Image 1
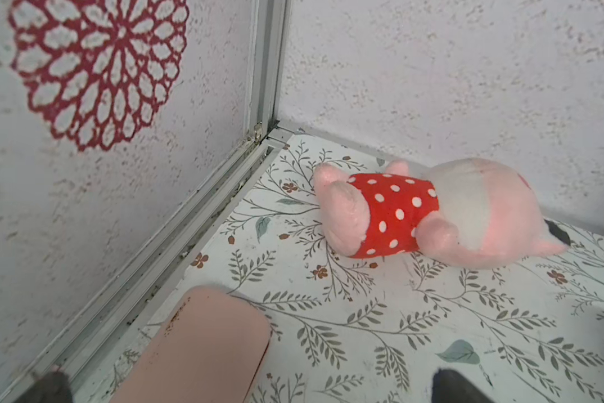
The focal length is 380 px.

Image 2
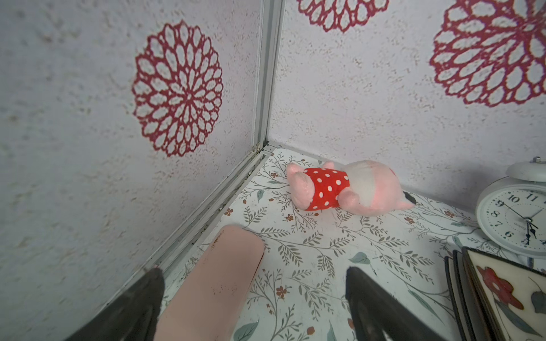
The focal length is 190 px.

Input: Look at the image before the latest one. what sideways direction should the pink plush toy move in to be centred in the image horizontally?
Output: left
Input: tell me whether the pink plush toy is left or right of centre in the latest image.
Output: right
